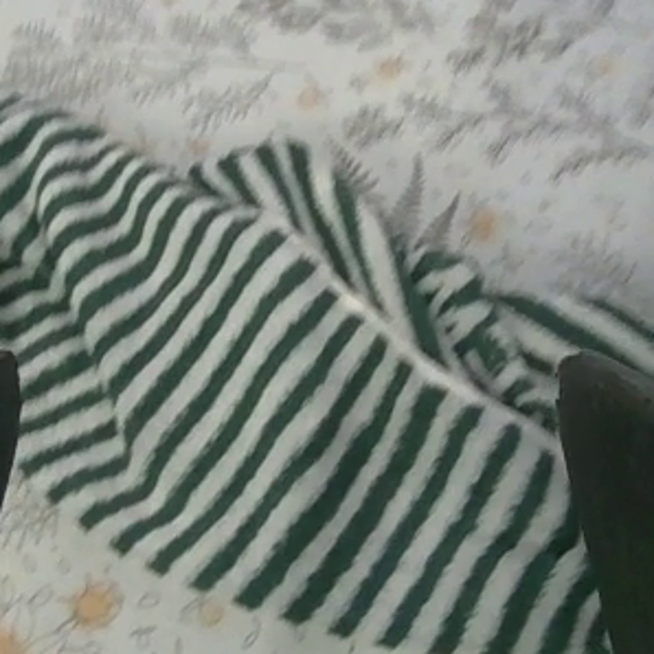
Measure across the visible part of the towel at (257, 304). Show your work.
Real size: about 18.6 cm
Endpoints: (206, 590), (286, 143)
Apparent size = sqrt((286 - 206)^2 + (590 - 143)^2) = 454 px
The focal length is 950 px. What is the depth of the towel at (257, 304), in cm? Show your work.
Depth = focal length * real size / apparent size = 950 * 18.6 / 454 = 38.9 cm
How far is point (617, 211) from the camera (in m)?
0.402
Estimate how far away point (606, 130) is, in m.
0.420
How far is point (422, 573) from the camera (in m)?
0.344
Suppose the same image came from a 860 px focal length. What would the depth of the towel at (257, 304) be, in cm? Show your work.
Depth = focal length * real size / apparent size = 860 * 18.6 / 454 = 35.2 cm
